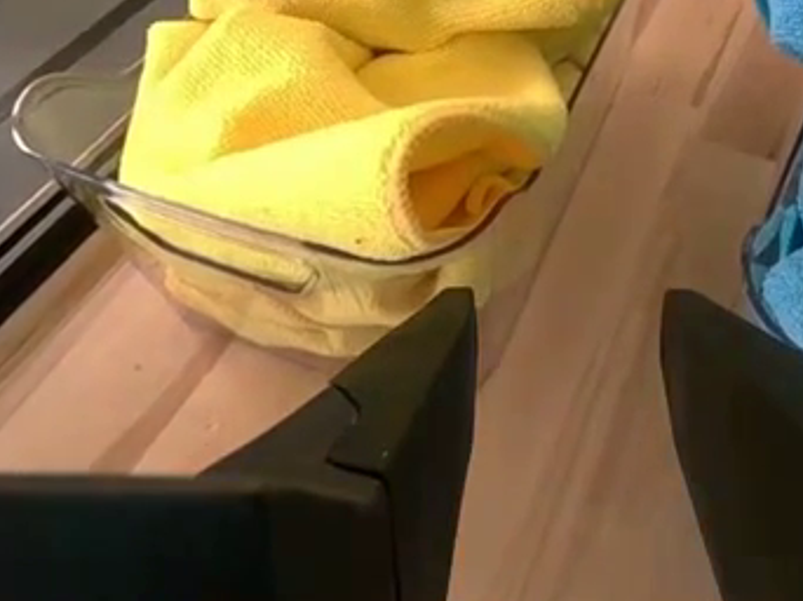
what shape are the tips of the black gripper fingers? they taper to narrow, blunt ends.
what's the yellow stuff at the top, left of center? a folded cloth or towel
The distance from the gripper fingertips to the spot at (153, 203) is what in millimeters? 158
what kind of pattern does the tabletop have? wood grain with plank lines
